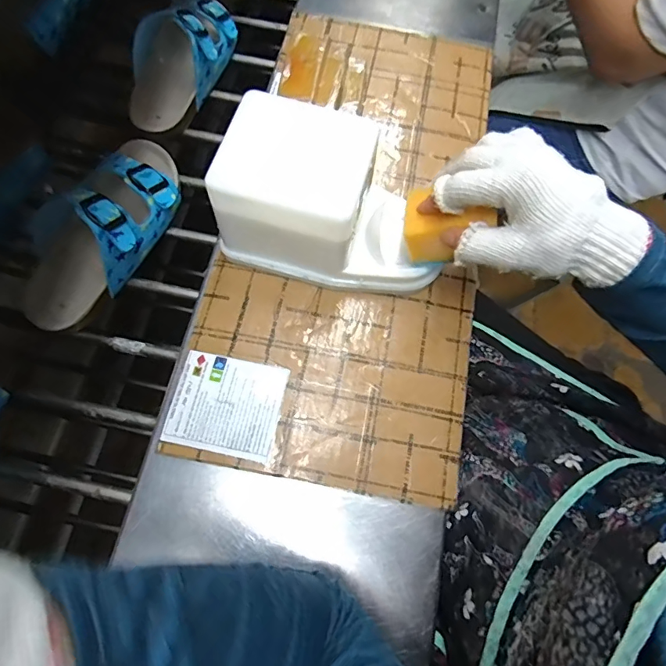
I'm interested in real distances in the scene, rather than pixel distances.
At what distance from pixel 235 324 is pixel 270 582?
214 millimetres

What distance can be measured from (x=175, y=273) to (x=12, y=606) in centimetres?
68.6

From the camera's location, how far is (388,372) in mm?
383

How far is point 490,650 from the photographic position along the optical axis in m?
0.310

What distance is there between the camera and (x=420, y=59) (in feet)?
1.674

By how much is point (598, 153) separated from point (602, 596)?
62.5cm

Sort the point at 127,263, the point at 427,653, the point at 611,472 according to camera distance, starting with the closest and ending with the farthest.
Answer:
the point at 427,653
the point at 611,472
the point at 127,263

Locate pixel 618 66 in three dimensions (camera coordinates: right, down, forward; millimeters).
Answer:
(311, -289, 501)

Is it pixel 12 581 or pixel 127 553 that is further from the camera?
pixel 127 553

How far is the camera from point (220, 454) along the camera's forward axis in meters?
0.354

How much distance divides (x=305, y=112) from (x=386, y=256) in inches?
5.06

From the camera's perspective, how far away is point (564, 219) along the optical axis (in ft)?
0.975

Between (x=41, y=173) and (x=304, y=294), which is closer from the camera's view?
(x=304, y=294)

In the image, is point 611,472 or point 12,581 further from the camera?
point 611,472

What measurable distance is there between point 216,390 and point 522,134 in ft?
0.998

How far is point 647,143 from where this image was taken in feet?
2.023

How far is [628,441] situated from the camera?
40.6cm

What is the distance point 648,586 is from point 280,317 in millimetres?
294

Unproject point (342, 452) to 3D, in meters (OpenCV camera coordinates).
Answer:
(0.008, 0.093, 0.358)

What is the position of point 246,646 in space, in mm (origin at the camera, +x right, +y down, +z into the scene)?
(-35, 128, 188)

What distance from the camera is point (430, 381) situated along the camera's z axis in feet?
1.256

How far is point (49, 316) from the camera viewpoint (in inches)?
16.76

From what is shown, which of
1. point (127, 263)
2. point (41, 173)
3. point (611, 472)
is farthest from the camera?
point (41, 173)
